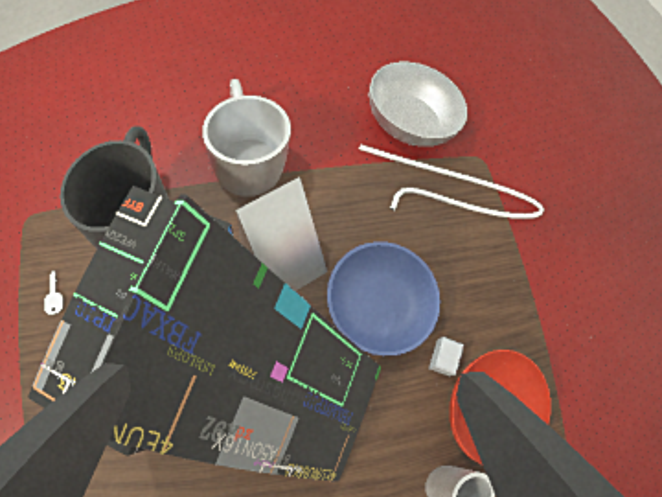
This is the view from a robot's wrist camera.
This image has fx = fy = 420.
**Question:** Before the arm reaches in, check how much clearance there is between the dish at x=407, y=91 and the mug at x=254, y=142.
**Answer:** around 0.099 metres

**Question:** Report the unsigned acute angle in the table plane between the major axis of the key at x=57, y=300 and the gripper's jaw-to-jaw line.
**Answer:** around 78°

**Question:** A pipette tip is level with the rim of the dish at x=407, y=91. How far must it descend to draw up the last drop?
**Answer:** around 0.035 metres

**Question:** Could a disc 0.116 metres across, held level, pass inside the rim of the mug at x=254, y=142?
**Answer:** no

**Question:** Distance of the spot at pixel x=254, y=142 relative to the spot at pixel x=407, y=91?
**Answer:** around 0.190 metres

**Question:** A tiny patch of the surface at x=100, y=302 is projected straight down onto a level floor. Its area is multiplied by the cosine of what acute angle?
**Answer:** around 0°

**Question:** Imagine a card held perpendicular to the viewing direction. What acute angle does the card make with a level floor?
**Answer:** around 23°

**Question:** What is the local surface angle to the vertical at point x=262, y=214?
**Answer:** around 36°

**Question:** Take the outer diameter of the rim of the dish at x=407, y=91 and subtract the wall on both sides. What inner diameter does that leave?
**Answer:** around 0.105 metres

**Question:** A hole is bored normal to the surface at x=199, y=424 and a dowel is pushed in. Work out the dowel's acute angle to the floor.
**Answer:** around 36°

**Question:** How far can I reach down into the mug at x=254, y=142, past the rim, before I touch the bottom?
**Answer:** around 0.058 metres

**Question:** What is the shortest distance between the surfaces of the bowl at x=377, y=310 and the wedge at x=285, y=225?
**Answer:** around 0.016 metres

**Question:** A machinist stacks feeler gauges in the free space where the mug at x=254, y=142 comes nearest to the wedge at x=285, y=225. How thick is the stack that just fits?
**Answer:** around 0.035 metres

